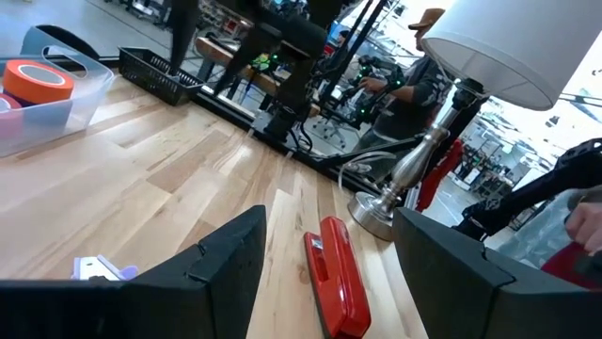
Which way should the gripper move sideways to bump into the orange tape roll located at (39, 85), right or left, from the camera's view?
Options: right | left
left
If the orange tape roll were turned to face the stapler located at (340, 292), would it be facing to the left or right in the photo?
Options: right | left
right
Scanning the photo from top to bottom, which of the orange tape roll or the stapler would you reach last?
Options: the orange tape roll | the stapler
the stapler
